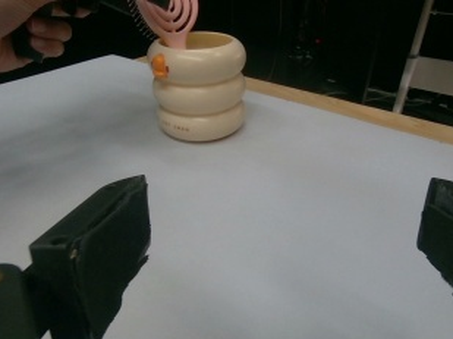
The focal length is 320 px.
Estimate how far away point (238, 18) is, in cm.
157.3
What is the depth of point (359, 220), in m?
0.257
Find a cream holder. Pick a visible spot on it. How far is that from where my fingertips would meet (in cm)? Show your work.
Where the fingertips would meet: pixel (276, 194), depth ≈ 11.2 cm
Cream holder: pixel (198, 82), depth ≈ 31.1 cm
Forward = object depth - fingertip depth = 31.1 - 11.2 = 19.9 cm
Right of the fingertips ≈ -6.1 cm
Down from the fingertips ≈ -9.7 cm
Total distance = √(forward² + right² + down²) = √(19.9² + (-6.1)² + (-9.7)²) = 23.0 cm
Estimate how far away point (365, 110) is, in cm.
47.8
